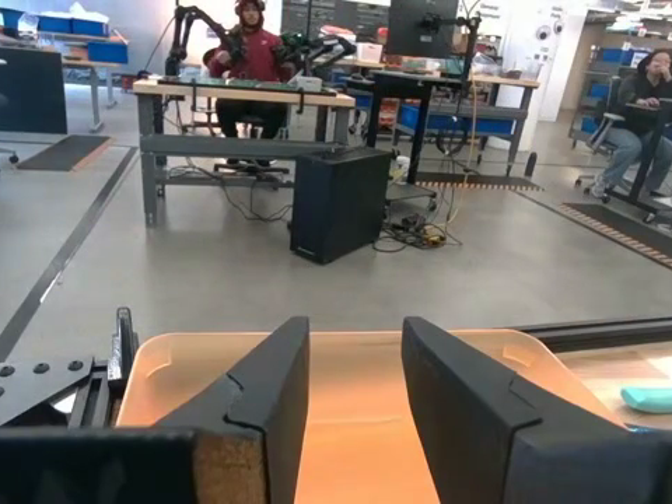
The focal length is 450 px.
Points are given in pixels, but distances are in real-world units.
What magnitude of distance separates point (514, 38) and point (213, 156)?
4.181 metres

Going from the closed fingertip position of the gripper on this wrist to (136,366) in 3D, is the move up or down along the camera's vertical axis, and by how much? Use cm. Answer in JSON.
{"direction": "down", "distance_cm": 4.3}

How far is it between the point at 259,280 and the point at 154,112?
1208 mm

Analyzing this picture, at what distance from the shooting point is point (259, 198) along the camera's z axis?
3.313 metres

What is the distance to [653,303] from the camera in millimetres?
2461

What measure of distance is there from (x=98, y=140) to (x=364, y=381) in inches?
194.20

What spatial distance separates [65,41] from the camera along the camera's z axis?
4400 mm

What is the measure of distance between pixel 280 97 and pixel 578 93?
4.924 m

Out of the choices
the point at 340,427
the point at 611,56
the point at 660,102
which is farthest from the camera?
the point at 611,56

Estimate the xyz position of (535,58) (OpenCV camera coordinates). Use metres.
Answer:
(2.216, -2.159, 5.134)

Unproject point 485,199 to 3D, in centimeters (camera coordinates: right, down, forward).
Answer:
(126.5, -44.6, 392.3)

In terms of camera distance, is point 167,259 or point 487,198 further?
point 487,198

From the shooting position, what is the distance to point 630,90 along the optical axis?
13.470ft

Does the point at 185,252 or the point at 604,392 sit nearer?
the point at 604,392

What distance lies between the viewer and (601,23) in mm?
5327

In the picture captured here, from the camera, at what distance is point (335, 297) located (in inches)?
84.56

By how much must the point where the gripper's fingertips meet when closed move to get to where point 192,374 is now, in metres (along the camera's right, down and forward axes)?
(-0.092, 0.054, 0.161)

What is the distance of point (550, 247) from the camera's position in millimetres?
3068

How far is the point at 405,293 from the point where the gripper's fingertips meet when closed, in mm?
2199

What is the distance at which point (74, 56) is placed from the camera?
14.534ft

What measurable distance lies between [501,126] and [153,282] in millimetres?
3703

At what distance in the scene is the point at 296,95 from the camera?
2.210 metres

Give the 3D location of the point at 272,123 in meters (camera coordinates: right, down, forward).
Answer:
(-0.383, -0.764, 2.698)

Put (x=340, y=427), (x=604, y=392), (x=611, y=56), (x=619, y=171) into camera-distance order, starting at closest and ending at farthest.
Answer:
(x=340, y=427) → (x=604, y=392) → (x=619, y=171) → (x=611, y=56)

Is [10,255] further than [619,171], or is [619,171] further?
[619,171]

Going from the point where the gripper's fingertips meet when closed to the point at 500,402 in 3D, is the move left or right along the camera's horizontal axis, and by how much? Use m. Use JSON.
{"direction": "right", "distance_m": 0.018}

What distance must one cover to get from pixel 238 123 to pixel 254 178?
0.354 m
